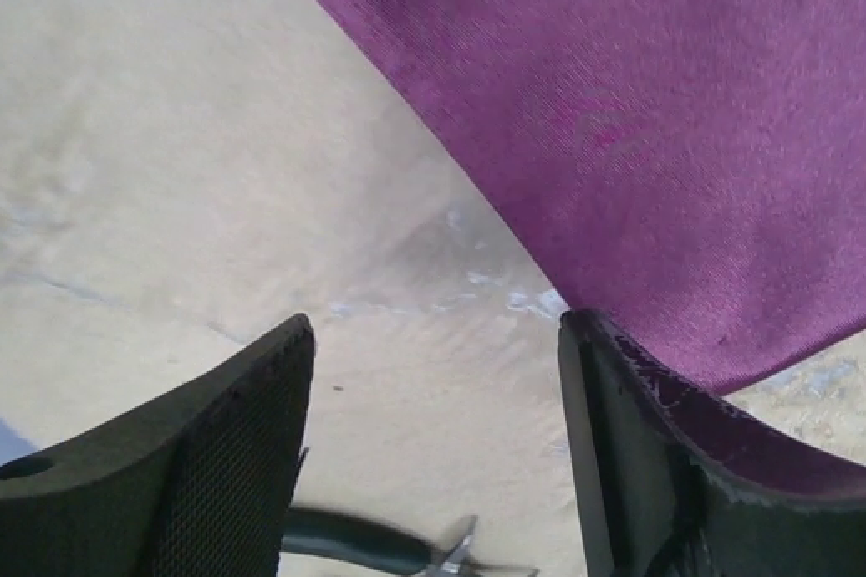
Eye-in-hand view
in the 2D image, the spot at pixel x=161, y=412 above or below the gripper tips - below
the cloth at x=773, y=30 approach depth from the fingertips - 3.6 cm
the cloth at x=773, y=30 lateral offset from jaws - 6.3 cm to the right
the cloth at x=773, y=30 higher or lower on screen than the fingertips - higher
